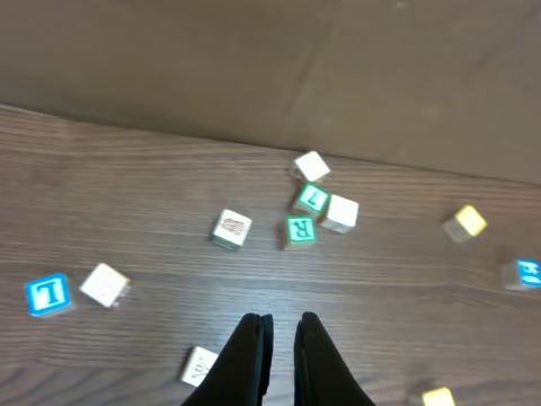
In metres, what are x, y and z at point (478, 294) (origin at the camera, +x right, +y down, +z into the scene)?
(0.259, 0.115, 0.452)

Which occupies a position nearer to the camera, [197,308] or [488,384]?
[197,308]

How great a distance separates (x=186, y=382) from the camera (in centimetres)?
34.3

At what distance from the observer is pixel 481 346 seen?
0.426 meters

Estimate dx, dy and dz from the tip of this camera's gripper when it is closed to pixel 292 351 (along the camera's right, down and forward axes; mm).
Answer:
(23, 120, 284)

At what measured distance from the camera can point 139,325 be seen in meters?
0.354

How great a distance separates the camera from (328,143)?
0.446m

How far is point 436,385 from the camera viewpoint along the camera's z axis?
0.397 m

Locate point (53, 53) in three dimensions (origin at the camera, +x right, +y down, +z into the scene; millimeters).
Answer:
(-194, -133, 325)

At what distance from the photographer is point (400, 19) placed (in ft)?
0.901

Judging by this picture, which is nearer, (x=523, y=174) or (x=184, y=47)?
(x=184, y=47)

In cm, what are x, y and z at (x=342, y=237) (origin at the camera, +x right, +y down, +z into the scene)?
(8.6, 4.2, 44.3)

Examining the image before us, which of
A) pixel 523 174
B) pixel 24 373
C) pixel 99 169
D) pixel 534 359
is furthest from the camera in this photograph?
pixel 523 174

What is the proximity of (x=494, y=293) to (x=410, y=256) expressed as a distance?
0.118 metres

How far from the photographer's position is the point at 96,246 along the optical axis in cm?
37.3

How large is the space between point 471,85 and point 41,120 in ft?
1.492

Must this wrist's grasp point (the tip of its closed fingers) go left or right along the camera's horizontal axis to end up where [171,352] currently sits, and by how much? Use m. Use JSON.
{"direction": "left", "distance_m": 0.094}

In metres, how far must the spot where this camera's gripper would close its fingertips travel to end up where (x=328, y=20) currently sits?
0.257

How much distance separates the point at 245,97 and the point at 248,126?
5.4cm

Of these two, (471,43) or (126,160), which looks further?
(126,160)

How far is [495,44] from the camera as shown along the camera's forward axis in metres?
0.293

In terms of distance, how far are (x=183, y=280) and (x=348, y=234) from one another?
0.202 m

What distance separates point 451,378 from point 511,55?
334 mm

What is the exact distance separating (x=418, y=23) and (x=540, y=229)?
15.71 inches

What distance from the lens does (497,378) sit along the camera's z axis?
41.5 cm

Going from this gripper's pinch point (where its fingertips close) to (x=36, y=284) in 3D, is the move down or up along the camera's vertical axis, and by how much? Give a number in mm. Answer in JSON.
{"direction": "down", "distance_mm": 38}

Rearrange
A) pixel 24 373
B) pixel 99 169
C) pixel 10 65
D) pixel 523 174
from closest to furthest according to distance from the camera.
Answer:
pixel 24 373
pixel 10 65
pixel 99 169
pixel 523 174
